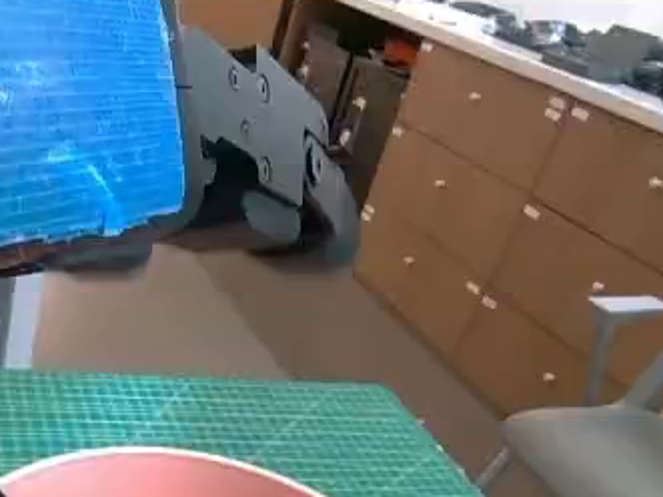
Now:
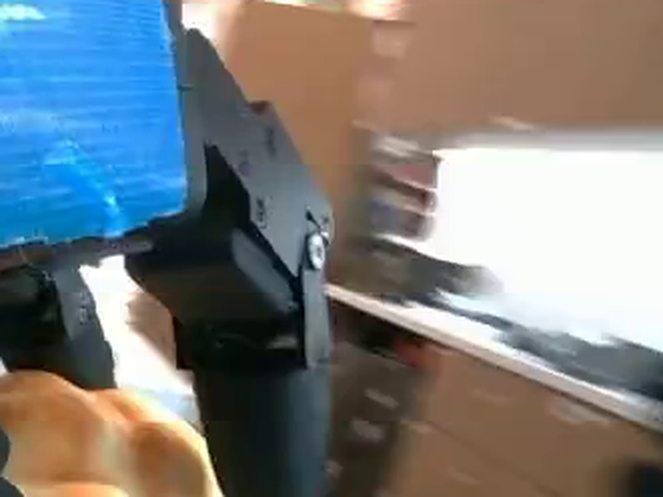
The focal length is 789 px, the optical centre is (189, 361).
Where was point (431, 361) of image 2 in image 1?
[413, 58]
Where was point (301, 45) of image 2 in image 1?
out of view
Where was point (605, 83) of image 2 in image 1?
out of view
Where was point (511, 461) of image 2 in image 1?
[489, 163]
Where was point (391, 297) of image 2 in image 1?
out of view
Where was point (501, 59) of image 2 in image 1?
out of view
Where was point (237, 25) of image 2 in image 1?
out of view
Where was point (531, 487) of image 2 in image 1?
[507, 189]
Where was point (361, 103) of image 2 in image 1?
out of view
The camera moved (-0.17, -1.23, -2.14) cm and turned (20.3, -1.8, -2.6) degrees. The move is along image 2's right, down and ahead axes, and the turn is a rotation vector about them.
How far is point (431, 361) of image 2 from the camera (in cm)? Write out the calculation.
Same point in image 1: (413, 58)
Lens distortion: small
Corrected for the turn = (413, 58) rotated by (-20.3, 1.8, 2.6) degrees = (431, 360)
Disparity in y = 360 - 361 = -1 px, too small to triangulate
Estimated depth ≈ 267.9 cm
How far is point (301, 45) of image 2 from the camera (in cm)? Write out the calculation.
Same point in image 1: out of view, so can't triangulate
Estimated depth ≈ 337.6 cm
